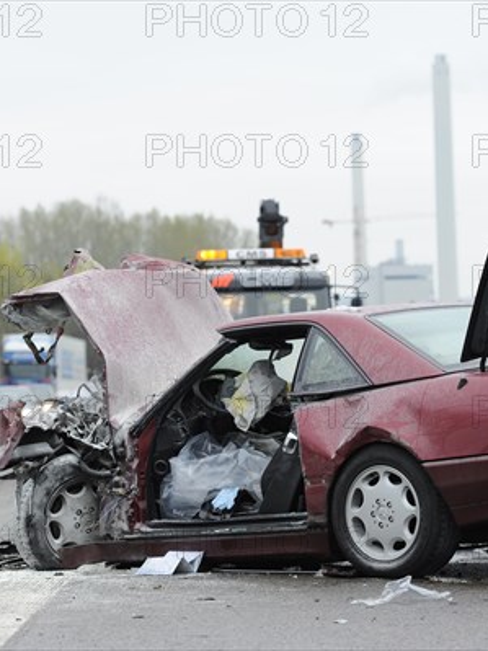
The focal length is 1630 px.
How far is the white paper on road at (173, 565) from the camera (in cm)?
864.1
